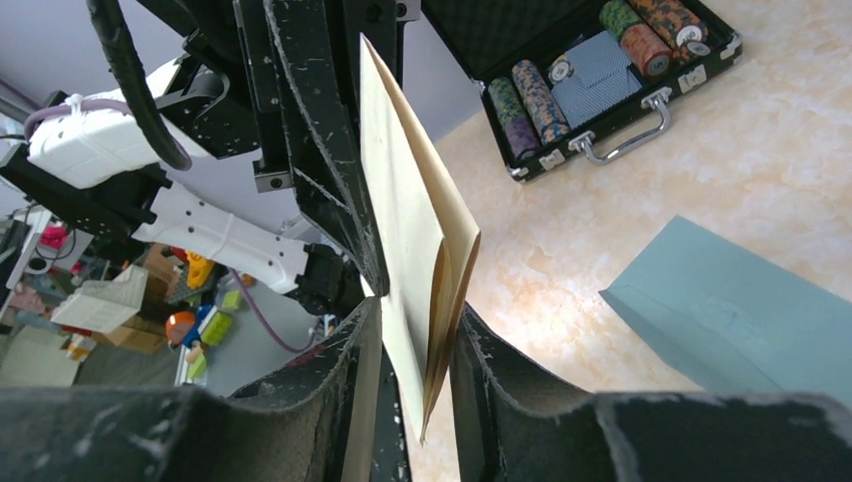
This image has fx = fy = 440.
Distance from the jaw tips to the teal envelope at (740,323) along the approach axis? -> 0.116 metres
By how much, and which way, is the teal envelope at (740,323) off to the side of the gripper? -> 0.291 metres to the right
